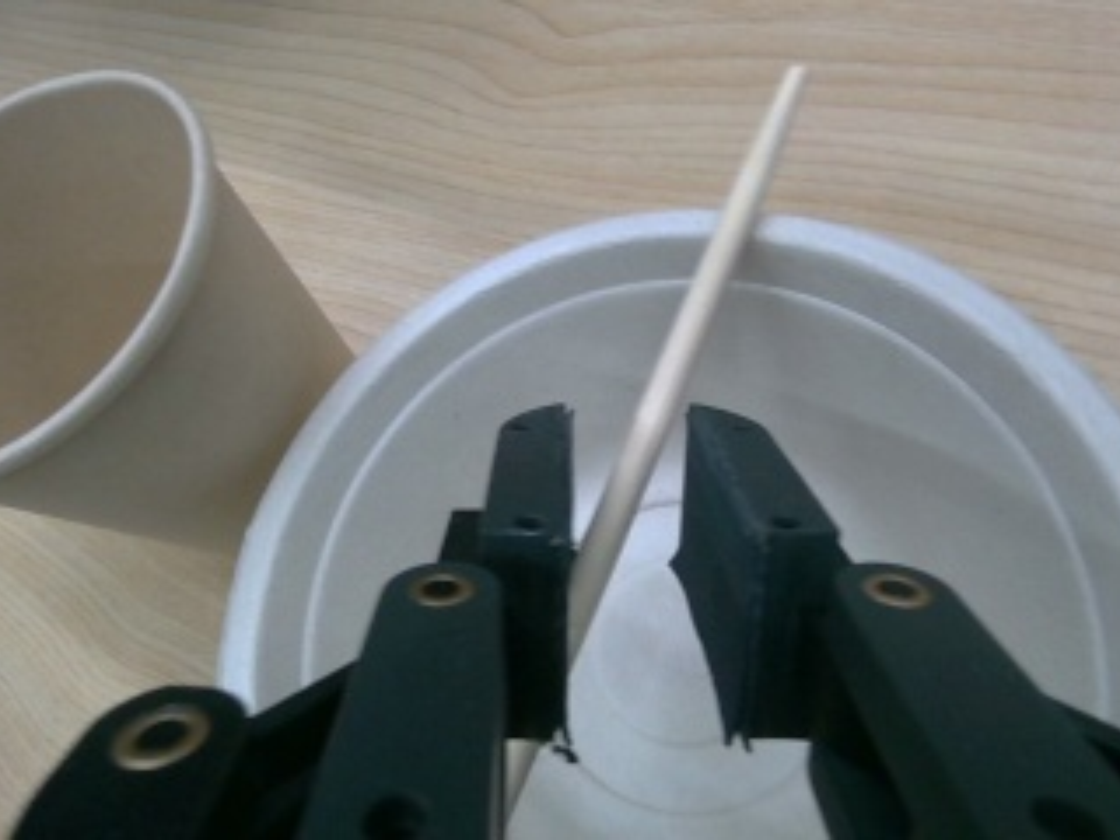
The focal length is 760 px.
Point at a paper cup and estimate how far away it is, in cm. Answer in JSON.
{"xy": [15, 264], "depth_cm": 14.7}
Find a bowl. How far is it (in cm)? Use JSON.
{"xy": [1048, 397], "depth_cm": 10.6}
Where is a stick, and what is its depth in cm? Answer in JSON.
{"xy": [719, 239], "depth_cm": 12.7}
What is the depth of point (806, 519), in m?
0.075
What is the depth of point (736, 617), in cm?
7.8
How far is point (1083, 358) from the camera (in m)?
0.149
